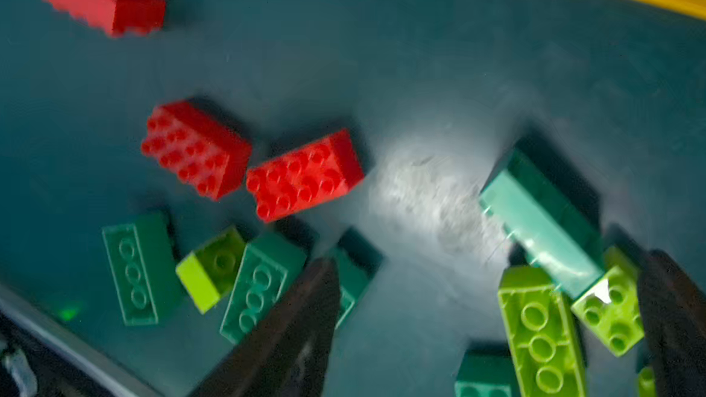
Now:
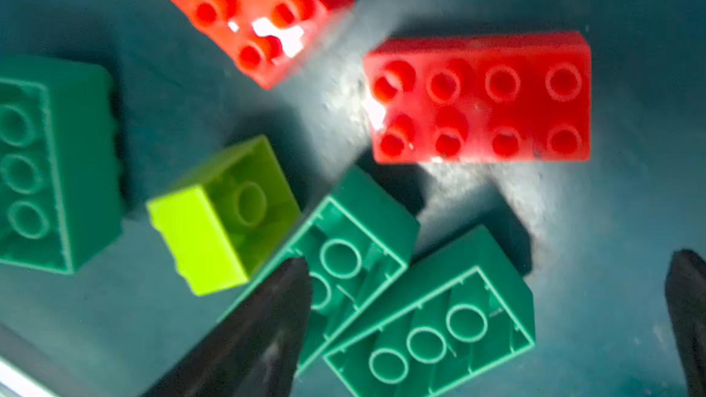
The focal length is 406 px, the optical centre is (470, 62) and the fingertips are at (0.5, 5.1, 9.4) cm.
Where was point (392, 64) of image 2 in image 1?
[256, 171]
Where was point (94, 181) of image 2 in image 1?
[163, 271]
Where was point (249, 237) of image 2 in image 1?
[223, 278]
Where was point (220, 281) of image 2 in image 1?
[209, 302]
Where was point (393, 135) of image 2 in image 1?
[261, 204]
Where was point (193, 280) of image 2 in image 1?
[199, 305]
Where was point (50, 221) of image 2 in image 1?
[146, 296]
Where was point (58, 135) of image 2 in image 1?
[142, 248]
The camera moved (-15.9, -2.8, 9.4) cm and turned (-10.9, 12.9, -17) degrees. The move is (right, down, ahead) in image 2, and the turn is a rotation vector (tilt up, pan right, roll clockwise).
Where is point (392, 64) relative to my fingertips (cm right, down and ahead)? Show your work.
Match in image 1: (256, 171)
Lens distortion: small
Corrected for the turn = (256, 171) rotated by (10.9, -12.9, 17) degrees = (112, 12)
Parallax in x = 112 - 392 = -280 px
Pixels from centre = 112 - 470 = -358 px
Depth = (focal length · move right - pixels from centre · move ahead) / parallax = (406 · (-15.9) - (-358) · 9.4) / (-280) = (-6455.4 - (-3365.2)) / (-280) = -3090.2 / (-280) = 11.0 cm
Right of the camera = (x - centre x) · depth / focal length = (392 - 470) · 11.0 / 406 = -2.1 cm
Down from the camera = (y - centre y) · depth / focal length = (64 - 62) · 11.0 / 406 = 0.1 cm
From the fingertips = (right, down, depth) - fingertips = (-2.1, 0.1, 11.0) - (0.5, 5.1, 9.4) = (-2.6, -5.0, 1.6) cm
Would the fingertips close on that exact spot? no
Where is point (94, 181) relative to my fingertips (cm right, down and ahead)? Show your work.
Match in image 1: (163, 271)
Lens distortion: small
Corrected for the turn = (163, 271) rotated by (10.9, -12.9, 17) degrees = (-34, 92)
Parallax in x = -34 - 94 = -128 px
Pixels from centre = -34 - 470 = -504 px
Depth = (focal length · move right - pixels from centre · move ahead) / parallax = (406 · (-15.9) - (-504) · 9.4) / (-128) = (-6455.4 - (-4737.6)) / (-128) = -1717.8 / (-128) = 13.4 cm
Right of the camera ≈ -12.5 cm
Down from the camera ≈ 3.7 cm
From the fingertips = (right, down, depth) - fingertips = (-12.5, 3.7, 13.4) - (0.5, 5.1, 9.4) = (-13.0, -1.4, 4.0) cm
Would the fingertips close on that exact spot? no
